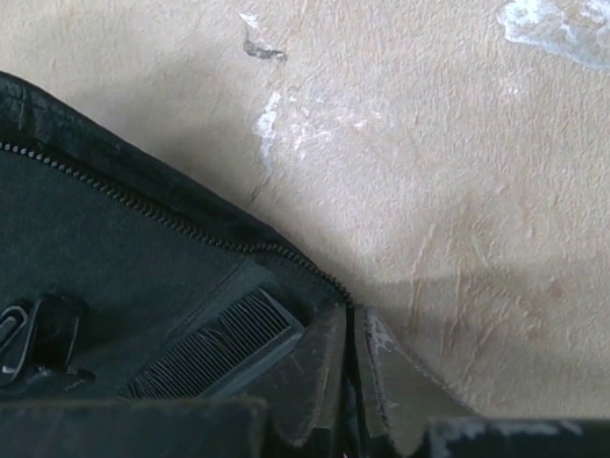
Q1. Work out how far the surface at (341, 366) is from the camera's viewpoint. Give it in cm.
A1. 10.1 cm

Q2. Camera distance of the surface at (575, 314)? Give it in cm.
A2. 13.4 cm

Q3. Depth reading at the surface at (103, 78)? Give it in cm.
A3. 17.7 cm

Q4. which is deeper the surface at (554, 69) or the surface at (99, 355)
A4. the surface at (99, 355)

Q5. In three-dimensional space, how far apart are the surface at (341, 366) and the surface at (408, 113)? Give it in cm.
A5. 6.8 cm

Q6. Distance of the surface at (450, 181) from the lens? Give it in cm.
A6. 14.0 cm

